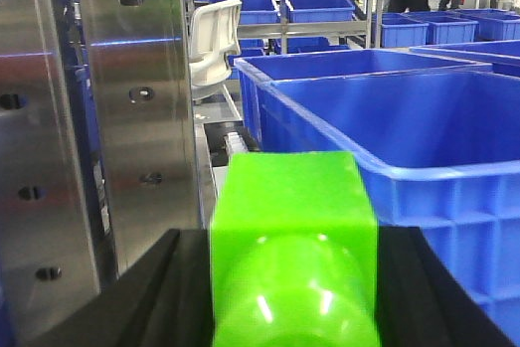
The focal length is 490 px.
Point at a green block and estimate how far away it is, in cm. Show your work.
Position in the image: (294, 226)
Edges: (211, 268), (376, 265)
Span in the image = √((376 - 211)² + (268 - 265)²) = 165 px
Physical span ≈ 3.2 cm
Distance = focal length × physical span / span in the image = 490 × 3.2 / 165 = 9.5 cm
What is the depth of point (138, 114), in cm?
25.0
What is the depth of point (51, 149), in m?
0.24
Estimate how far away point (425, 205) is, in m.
0.26
